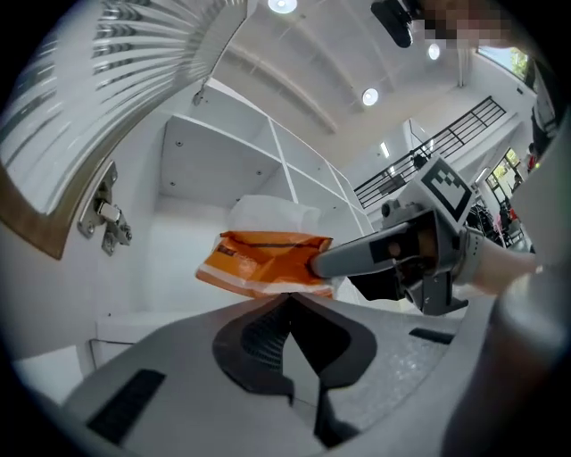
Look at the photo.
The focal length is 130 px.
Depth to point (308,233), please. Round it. 14 cm
